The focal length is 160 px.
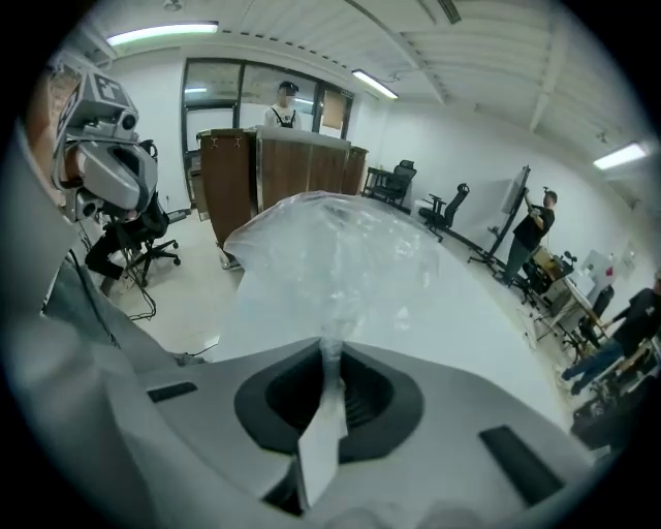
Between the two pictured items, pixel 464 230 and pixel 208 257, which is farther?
pixel 464 230

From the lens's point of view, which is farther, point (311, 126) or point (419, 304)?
point (311, 126)

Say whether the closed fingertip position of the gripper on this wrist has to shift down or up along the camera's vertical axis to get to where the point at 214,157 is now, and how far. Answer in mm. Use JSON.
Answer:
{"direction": "up", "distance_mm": 660}

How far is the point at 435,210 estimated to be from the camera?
231.8 cm

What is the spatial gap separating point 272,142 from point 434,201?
2.626 m

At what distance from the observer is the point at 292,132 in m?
0.798

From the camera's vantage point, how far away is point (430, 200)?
2.989 m

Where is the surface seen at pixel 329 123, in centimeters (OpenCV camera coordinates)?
(-6.3, -328.3, 294.2)

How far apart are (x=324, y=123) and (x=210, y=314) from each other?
4.161 m

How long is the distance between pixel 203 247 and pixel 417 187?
411.9cm

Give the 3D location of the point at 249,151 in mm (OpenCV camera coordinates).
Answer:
(-526, -706, 792)

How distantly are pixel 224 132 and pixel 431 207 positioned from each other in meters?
3.101

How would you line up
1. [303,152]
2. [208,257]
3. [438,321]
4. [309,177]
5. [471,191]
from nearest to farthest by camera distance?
[438,321] < [303,152] < [309,177] < [208,257] < [471,191]

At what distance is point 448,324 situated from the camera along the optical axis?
9.53 inches

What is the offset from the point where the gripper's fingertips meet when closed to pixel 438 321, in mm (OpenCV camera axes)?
(204, 57, 141)

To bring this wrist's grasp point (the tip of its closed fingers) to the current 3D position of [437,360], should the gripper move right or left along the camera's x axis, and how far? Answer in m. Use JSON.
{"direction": "right", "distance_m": 0.166}

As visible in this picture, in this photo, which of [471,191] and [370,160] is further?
[370,160]

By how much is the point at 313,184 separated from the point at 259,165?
43.7 centimetres

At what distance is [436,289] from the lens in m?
0.316

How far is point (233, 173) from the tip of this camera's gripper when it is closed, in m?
1.110

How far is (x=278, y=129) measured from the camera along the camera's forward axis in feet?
2.432

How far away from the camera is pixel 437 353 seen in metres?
0.197

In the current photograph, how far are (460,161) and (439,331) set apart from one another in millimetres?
3720

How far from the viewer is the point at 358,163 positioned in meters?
1.296

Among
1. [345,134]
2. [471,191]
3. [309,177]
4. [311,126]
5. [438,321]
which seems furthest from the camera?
[345,134]

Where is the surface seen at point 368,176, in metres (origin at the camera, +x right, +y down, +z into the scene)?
(0.881, -2.156, 3.527)

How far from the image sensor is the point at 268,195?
97.6cm
